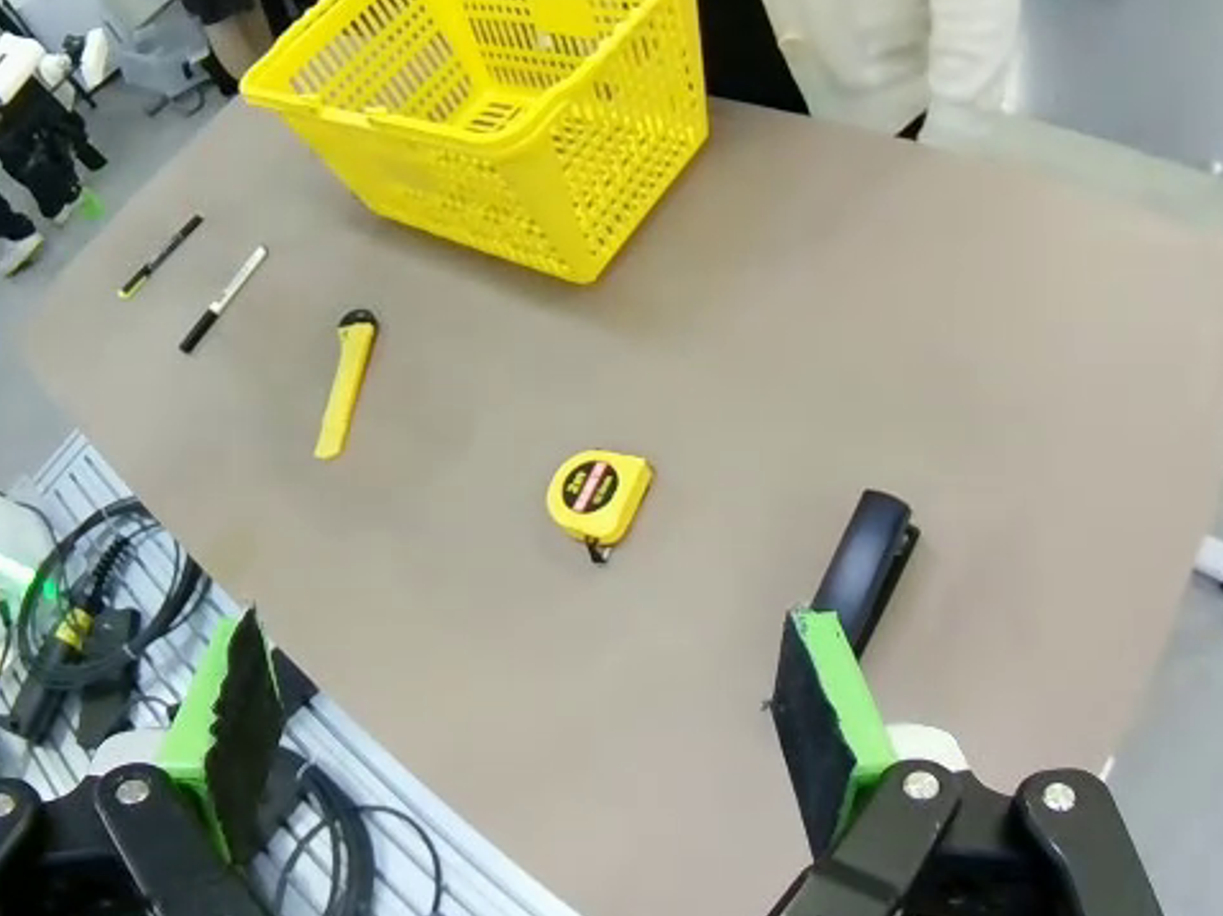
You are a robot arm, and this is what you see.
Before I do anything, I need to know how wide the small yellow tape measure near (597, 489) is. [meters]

0.058 meters

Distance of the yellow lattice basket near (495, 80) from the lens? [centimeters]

91.2 centimeters

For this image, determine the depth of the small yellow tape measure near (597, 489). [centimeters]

58.4 centimeters

